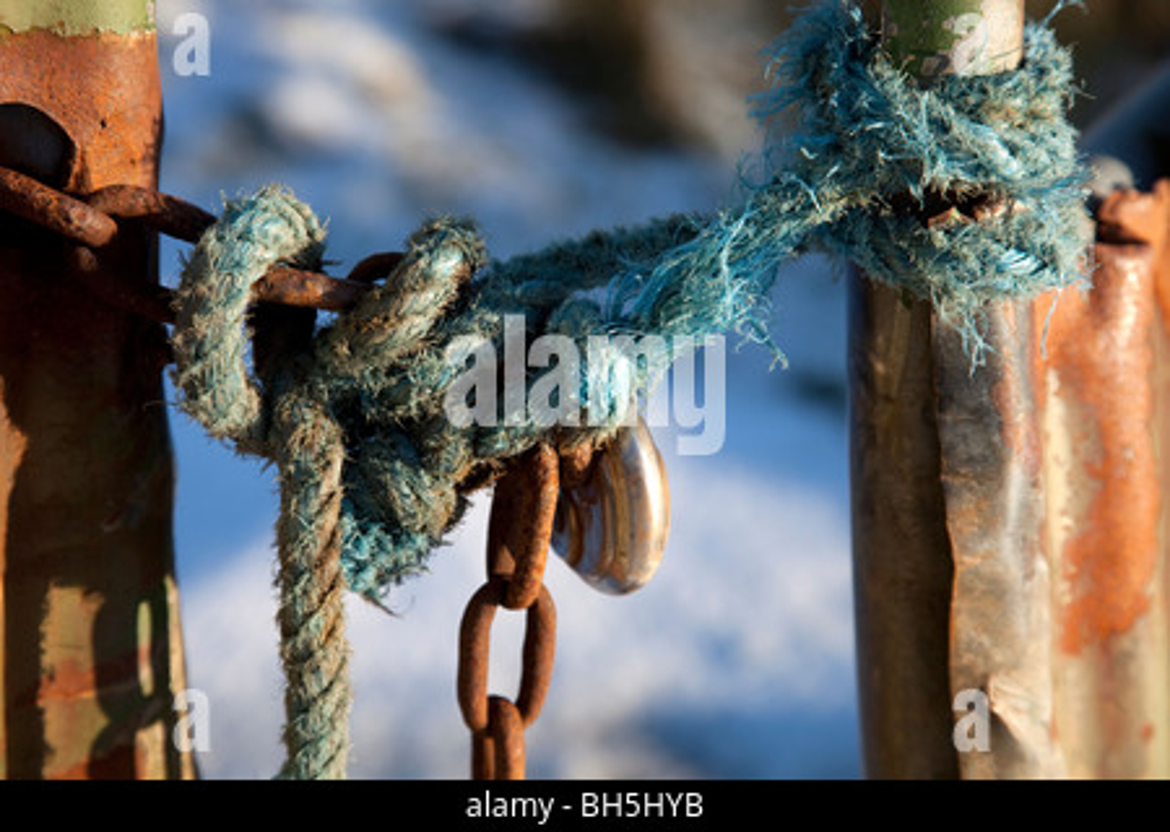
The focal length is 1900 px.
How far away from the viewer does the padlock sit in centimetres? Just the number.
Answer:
47.9
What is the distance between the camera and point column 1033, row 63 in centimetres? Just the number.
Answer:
46.5
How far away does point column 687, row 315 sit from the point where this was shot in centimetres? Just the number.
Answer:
46.6
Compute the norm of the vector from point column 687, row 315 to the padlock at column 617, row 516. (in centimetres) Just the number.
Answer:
5.4
